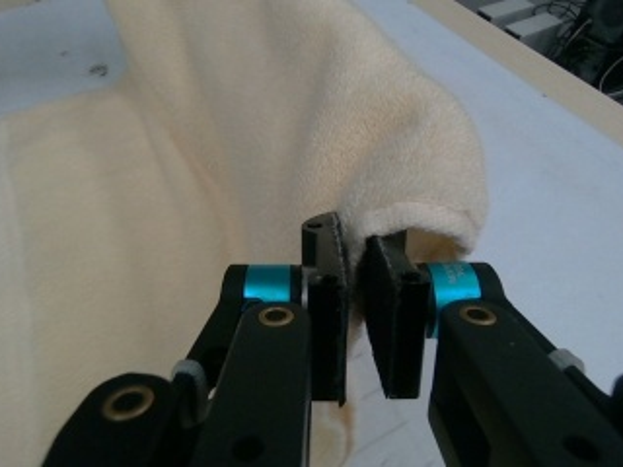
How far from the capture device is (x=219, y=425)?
0.050m

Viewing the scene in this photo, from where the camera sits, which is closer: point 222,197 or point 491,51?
point 222,197

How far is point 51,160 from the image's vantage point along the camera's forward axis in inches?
12.30

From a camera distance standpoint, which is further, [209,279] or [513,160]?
[513,160]

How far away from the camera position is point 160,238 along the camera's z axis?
0.267 metres

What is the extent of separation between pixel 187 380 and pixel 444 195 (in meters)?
0.071

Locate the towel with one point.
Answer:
[215, 146]

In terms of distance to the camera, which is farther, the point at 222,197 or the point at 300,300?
the point at 222,197

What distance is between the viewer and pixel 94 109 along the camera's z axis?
351 millimetres

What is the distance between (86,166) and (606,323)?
351 millimetres

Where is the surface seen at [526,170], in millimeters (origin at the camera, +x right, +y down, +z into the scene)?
(155, -46, 307)

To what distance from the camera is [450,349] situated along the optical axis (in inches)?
2.68

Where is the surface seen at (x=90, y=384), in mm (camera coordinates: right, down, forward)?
(-111, 76, 210)

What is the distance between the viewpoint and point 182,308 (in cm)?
23.6

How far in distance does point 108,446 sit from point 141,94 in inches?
14.52

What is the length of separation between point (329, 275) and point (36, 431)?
19.4 cm

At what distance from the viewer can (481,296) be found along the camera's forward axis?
81mm

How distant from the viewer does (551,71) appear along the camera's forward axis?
397 mm
